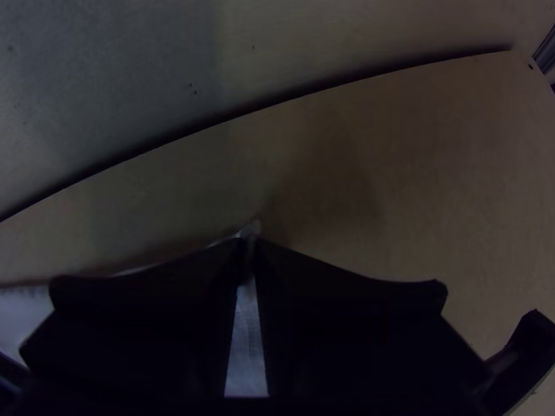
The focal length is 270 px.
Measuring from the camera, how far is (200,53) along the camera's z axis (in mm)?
96

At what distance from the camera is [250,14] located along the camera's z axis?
8.4 centimetres

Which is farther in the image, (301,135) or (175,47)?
(301,135)

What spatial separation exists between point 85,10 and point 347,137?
0.126 m

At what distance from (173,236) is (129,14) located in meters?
0.100

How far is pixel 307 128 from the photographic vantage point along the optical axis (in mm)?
126

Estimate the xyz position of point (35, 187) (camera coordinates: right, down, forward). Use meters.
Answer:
(-0.178, -0.009, 0.136)

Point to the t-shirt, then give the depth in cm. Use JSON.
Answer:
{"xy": [250, 228], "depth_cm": 11.9}

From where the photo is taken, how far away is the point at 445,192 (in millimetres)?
116

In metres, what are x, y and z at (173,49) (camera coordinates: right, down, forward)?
(-0.042, -0.065, 0.089)

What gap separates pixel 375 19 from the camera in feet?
0.334

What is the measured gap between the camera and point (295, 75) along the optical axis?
5.10 inches

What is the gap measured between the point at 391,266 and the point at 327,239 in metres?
0.033

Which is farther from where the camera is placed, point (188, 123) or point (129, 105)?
point (188, 123)

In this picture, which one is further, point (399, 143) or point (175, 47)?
point (399, 143)

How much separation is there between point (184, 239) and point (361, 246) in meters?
0.082

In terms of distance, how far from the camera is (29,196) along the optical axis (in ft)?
0.466

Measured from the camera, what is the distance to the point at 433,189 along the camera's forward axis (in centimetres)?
11.7
